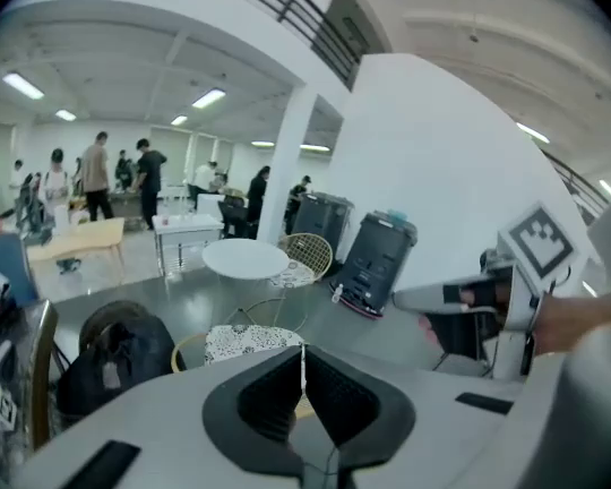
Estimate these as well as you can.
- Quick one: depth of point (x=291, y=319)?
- About 4.8 feet.
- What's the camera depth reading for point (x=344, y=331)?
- 4.8 feet or so.
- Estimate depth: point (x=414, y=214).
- 6.0 feet, roughly.
